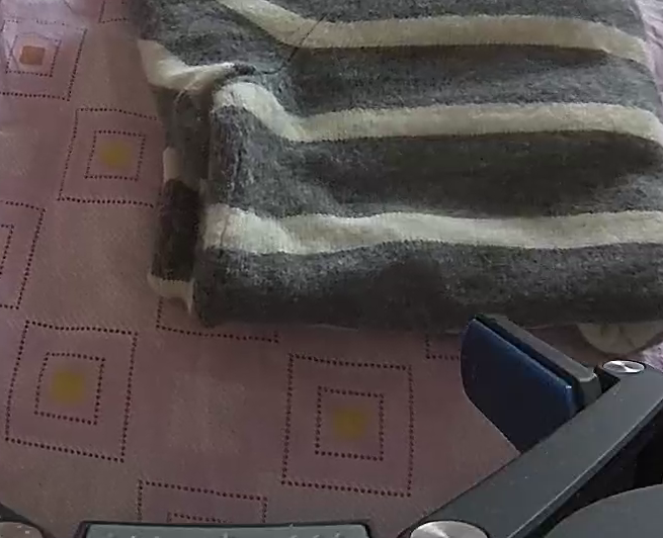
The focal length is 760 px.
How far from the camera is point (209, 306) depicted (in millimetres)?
193

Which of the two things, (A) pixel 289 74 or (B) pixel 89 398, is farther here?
(A) pixel 289 74

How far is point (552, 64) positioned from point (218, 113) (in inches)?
4.55

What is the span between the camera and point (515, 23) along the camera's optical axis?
0.800 feet

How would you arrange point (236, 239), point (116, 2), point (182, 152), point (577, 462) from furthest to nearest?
1. point (116, 2)
2. point (182, 152)
3. point (236, 239)
4. point (577, 462)

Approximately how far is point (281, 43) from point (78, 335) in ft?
0.379

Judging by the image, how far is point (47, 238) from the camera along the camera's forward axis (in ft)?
0.772

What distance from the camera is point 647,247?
0.690ft

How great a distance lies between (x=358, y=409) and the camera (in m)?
0.214

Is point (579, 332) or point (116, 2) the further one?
point (116, 2)

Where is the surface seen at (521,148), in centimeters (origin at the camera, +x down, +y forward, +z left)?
(-3.5, 22.4, -5.9)

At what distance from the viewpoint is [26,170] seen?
24.7cm

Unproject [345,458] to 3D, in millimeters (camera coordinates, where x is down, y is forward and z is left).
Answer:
(53, 206, -5)

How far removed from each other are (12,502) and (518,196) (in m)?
0.170

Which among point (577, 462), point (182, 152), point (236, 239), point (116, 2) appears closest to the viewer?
point (577, 462)

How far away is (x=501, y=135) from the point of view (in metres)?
0.225

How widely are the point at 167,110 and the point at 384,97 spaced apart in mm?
68

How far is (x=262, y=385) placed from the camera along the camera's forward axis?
0.215 metres

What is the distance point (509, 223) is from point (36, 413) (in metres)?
0.147

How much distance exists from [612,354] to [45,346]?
0.174 meters

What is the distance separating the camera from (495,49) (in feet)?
0.792

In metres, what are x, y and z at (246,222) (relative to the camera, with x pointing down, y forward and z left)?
(-0.012, 0.199, 0.023)

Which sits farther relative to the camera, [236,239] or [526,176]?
[526,176]
